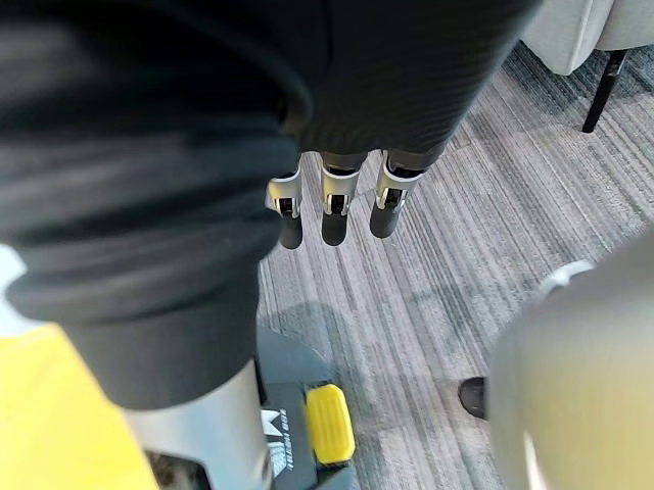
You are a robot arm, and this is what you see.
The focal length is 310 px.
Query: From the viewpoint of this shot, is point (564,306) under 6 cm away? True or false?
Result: False
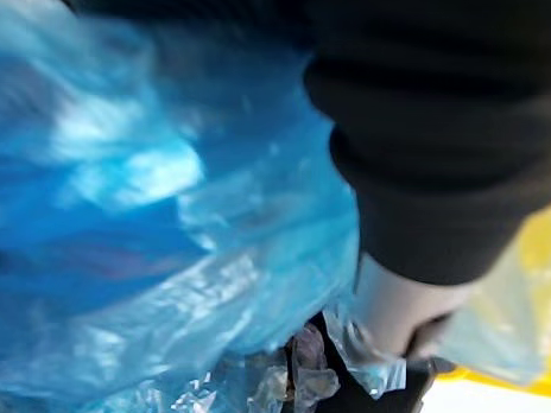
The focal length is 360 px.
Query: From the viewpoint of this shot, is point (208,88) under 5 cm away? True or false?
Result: False
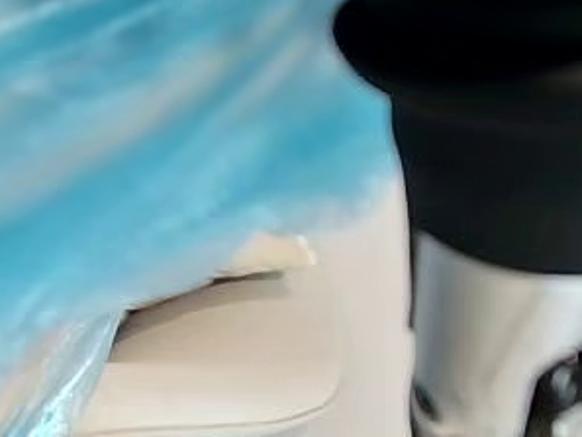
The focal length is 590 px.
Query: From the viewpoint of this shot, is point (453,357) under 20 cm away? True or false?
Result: True
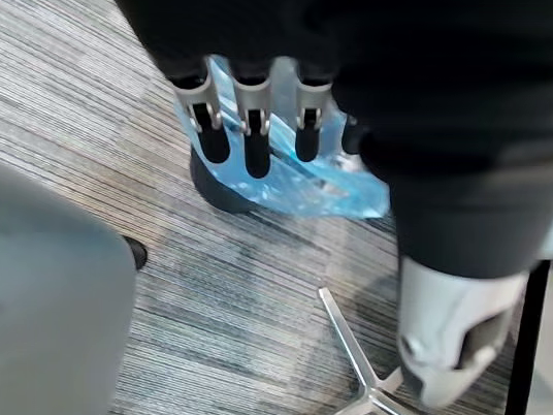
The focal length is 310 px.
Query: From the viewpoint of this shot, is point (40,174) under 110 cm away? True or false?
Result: True
